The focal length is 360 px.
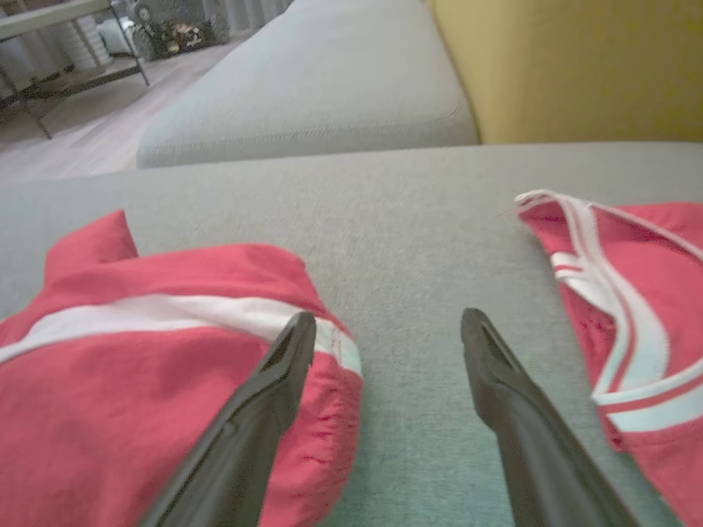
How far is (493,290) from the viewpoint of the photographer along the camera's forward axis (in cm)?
20.7

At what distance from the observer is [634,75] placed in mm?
405

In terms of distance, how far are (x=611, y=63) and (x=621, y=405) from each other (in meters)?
0.440

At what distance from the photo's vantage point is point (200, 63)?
260.9cm

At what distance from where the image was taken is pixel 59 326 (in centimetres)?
15.0

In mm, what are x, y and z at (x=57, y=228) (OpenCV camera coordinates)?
(-266, -32, 346)

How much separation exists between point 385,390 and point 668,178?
0.301 m

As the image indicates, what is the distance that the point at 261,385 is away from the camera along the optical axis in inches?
3.22

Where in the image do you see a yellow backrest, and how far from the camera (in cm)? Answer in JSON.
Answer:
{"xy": [602, 66], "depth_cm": 40.6}

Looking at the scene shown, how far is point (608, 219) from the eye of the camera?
7.77 inches

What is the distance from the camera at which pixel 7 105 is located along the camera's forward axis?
249.4cm

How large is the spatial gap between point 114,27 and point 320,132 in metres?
3.442

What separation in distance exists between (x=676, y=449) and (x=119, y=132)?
211.5 centimetres

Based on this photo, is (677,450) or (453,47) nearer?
(677,450)

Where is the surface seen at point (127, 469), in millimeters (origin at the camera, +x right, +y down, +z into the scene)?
(-72, 66, 115)

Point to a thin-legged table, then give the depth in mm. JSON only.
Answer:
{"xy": [8, 28], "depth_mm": 1644}

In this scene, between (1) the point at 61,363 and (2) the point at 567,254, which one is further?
(2) the point at 567,254

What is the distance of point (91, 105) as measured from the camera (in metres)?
2.205

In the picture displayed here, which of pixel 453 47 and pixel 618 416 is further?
pixel 453 47
